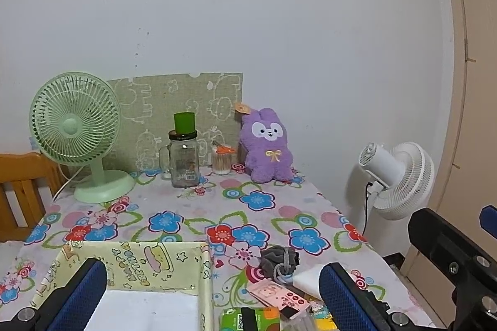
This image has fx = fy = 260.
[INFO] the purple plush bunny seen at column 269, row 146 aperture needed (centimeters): 11.9
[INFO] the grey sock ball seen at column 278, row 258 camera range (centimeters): 37.5
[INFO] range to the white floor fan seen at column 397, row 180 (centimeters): 69.1
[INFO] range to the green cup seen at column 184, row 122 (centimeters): 60.4
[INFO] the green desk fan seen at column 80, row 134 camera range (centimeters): 48.0
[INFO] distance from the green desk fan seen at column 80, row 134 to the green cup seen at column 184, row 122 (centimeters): 24.9
